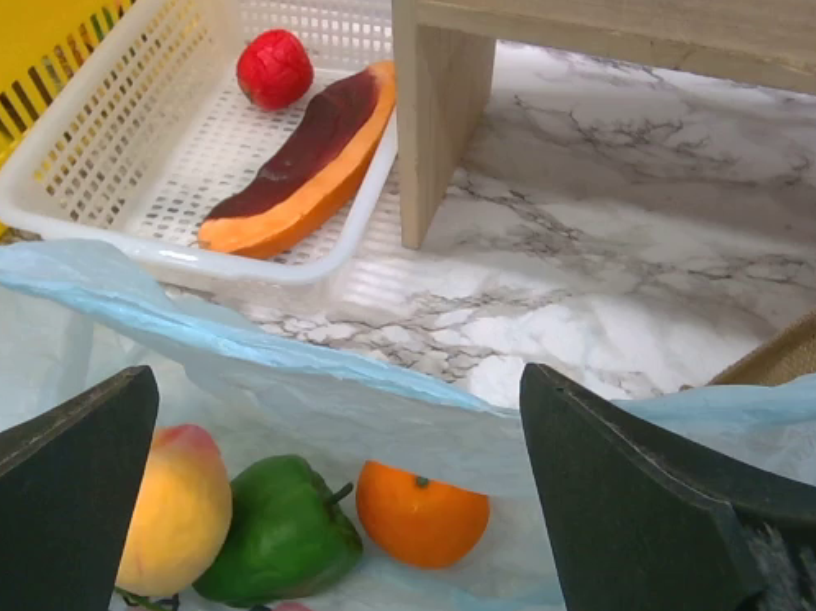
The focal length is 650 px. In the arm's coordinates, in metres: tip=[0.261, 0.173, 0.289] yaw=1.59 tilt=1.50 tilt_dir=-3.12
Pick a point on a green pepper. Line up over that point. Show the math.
Green pepper: pixel (277, 528)
Going straight down, the gripper lands at: (391, 608)
Error right in the picture ≈ -0.055 m
Error up in the picture ≈ 0.030 m
Picture right, in the arm's axes = (cos(yaw), sin(yaw)) = (cos(1.59), sin(1.59)) = (-0.019, 1.000)
Picture up, in the arm's axes = (-sin(yaw), cos(yaw)) = (-1.000, -0.019)
Move = error right × picture right + error up × picture up = -0.055 × (-0.019, 1.000) + 0.030 × (-1.000, -0.019) = (-0.029, -0.056) m
New position = tip + move = (0.261, 0.173) + (-0.029, -0.056) = (0.232, 0.117) m
Length of the move = √((-0.029)² + (-0.056)²) = 0.063 m
Lined up before moving (within 0.02 m)? 0.063 ≥ 0.02, so no
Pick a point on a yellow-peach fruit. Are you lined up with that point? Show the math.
Yellow-peach fruit: pixel (176, 508)
Going straight down, the gripper lands at: (391, 608)
Error right in the picture ≈ -0.096 m
Error up in the picture ≈ 0.029 m
Picture right, in the arm's axes = (cos(yaw), sin(yaw)) = (cos(1.59), sin(1.59)) = (-0.019, 1.000)
Picture up, in the arm's axes = (-sin(yaw), cos(yaw)) = (-1.000, -0.019)
Move = error right × picture right + error up × picture up = -0.096 × (-0.019, 1.000) + 0.029 × (-1.000, -0.019) = (-0.027, -0.097) m
New position = tip + move = (0.261, 0.173) + (-0.027, -0.097) = (0.234, 0.076) m
Length of the move = √((-0.027)² + (-0.097)²) = 0.101 m
Lined up (within 0.02 m)? 0.101 ≥ 0.02, so no
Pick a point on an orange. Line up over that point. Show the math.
Orange: pixel (423, 513)
Going straight down, the gripper lands at: (391, 608)
Error right in the picture ≈ 0.022 m
Error up in the picture ≈ 0.038 m
Picture right, in the arm's axes = (cos(yaw), sin(yaw)) = (cos(1.59), sin(1.59)) = (-0.019, 1.000)
Picture up, in the arm's axes = (-sin(yaw), cos(yaw)) = (-1.000, -0.019)
Move = error right × picture right + error up × picture up = 0.022 × (-0.019, 1.000) + 0.038 × (-1.000, -0.019) = (-0.038, 0.021) m
New position = tip + move = (0.261, 0.173) + (-0.038, 0.021) = (0.223, 0.194) m
Length of the move = √((-0.038)² + 0.021²) = 0.043 m
Lined up before moving (within 0.02 m)? 0.043 ≥ 0.02, so no
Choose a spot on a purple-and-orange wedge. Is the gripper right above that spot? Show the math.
Purple-and-orange wedge: pixel (308, 172)
Going straight down, the gripper lands at: (391, 608)
Error right in the picture ≈ -0.053 m
Error up in the picture ≈ 0.321 m
Picture right, in the arm's axes = (cos(yaw), sin(yaw)) = (cos(1.59), sin(1.59)) = (-0.019, 1.000)
Picture up, in the arm's axes = (-sin(yaw), cos(yaw)) = (-1.000, -0.019)
Move = error right × picture right + error up × picture up = -0.053 × (-0.019, 1.000) + 0.321 × (-1.000, -0.019) = (-0.320, -0.059) m
New position = tip + move = (0.261, 0.173) + (-0.320, -0.059) = (-0.059, 0.114) m
Length of the move = √((-0.320)² + (-0.059)²) = 0.325 m
Lined up (within 0.02 m)? 0.325 ≥ 0.02, so no
